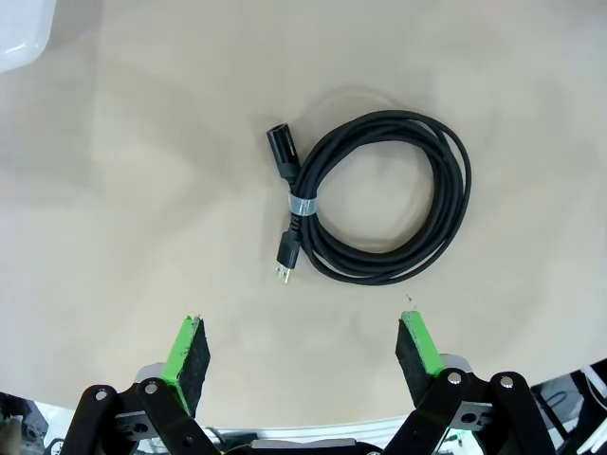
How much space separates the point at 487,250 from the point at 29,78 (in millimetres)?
382

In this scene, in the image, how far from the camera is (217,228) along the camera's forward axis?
230 millimetres

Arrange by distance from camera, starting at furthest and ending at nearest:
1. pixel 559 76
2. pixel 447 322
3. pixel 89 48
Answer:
pixel 447 322 > pixel 559 76 > pixel 89 48

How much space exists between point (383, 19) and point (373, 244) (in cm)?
15.7

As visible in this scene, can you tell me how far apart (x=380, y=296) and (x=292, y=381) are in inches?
4.62

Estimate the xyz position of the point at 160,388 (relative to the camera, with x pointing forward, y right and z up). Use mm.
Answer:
(92, -43, -47)

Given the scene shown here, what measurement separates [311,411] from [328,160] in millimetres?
259

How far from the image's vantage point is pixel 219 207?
8.82 inches

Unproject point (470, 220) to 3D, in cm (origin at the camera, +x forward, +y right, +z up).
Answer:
(25.1, 13.5, 1.1)

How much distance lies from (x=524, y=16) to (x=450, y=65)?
0.088 metres

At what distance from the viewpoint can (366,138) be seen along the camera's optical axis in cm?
19.5

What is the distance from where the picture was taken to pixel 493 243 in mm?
263

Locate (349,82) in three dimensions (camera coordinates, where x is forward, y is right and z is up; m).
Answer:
(0.200, 0.030, 0.095)

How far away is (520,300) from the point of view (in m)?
0.299

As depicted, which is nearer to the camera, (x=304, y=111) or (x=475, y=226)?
(x=304, y=111)

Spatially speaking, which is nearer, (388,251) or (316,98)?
(316,98)

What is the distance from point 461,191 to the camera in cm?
22.2

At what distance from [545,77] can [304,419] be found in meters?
0.396

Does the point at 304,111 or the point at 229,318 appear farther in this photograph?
the point at 229,318

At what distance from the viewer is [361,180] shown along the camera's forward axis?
0.747 feet

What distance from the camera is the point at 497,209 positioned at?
25.1 cm

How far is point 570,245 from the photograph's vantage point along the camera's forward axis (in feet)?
0.919

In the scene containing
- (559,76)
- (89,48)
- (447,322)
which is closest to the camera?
(89,48)
